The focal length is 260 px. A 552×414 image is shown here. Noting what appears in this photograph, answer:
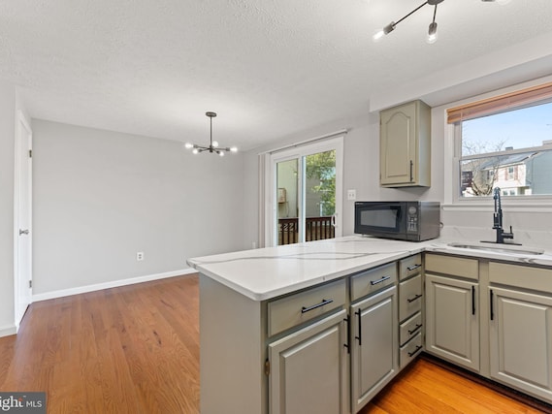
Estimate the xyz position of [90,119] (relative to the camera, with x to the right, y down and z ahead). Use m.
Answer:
(-2.32, -1.10, 3.41)

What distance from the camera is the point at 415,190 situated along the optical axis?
258 cm

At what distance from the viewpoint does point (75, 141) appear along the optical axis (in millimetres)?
3615

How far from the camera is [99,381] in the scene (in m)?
1.83

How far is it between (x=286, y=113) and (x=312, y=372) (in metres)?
2.72

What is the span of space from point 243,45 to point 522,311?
2455 millimetres

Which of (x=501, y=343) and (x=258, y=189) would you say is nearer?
(x=501, y=343)

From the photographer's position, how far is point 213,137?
13.7ft

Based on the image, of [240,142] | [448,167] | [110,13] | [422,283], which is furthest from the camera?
[240,142]

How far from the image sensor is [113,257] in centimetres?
389

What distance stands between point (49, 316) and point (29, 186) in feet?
5.08

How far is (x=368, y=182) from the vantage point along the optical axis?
299cm

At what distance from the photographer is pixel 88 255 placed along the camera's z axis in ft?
12.2

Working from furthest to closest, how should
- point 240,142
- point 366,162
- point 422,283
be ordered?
point 240,142 → point 366,162 → point 422,283

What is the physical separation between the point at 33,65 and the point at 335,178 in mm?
3053

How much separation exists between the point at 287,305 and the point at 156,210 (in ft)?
12.1

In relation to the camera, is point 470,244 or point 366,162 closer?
point 470,244

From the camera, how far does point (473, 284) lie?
1.68m

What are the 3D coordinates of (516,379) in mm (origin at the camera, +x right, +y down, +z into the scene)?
(1479, 1059, 1525)

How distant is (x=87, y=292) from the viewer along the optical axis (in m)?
3.68

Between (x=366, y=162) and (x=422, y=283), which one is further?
(x=366, y=162)

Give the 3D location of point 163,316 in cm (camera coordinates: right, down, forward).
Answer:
(-119, 117, 286)

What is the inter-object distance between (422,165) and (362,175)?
0.79m
